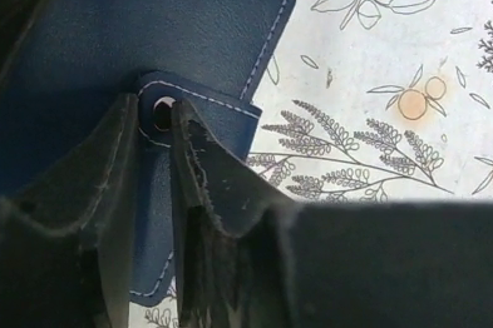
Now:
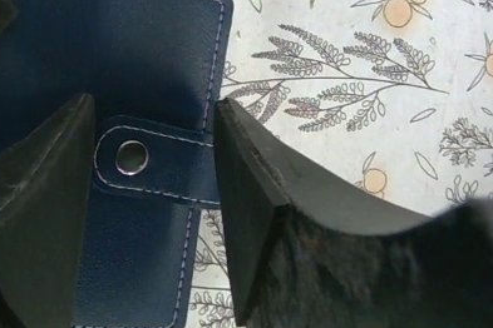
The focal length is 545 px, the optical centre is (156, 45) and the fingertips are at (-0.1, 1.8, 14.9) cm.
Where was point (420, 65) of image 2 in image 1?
[429, 161]
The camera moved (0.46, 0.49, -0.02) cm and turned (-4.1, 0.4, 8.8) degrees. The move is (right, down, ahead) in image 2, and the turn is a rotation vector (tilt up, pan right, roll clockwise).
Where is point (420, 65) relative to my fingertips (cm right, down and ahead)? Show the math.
In image 1: (429, 161)
Lens distortion: small
Without the rotation = (429, 161) rotated by (4.1, -0.4, -8.8) degrees = (433, 79)
Shift in y = 79 − 65 = 14 px
Pixels from centre = 79 − 45 = 34 px
Depth = (focal length × move down − pixels from centre × move ahead) / shift = (545 × 0.49 − 34 × (-0.02)) / 14 = (267.05 − (-0.68)) / 14 = 267.73 / 14 = 19.1 cm
Right of the camera = (x − centre x) × depth / focal length = (420 − 156) × 19.1 / 545 = 9.3 cm
Down from the camera = (y − centre y) × depth / focal length = (65 − 45) × 19.1 / 545 = 0.7 cm
Offset = (right, down, depth) − fingertips = (9.3, 0.7, 19.1) − (-0.1, 1.8, 14.9) = (9.4, -1.1, 4.2) cm
Between the fingers? no
